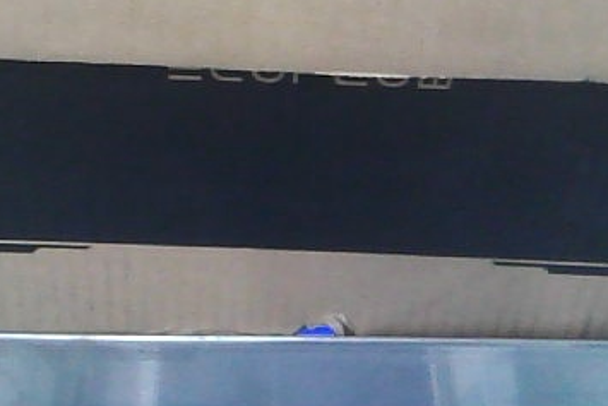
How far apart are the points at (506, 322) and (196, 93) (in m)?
0.141
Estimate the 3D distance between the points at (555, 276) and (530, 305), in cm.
1.5
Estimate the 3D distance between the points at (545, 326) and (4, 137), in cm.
19.7
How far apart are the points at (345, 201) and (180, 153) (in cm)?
5.5
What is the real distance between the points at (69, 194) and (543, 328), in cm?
17.2
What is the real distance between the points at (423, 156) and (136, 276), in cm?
10.5
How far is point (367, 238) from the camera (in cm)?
27.8
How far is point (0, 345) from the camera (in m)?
0.304
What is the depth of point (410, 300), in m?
0.292
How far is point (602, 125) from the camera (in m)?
0.256
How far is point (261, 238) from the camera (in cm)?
27.9
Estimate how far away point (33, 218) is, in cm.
27.5
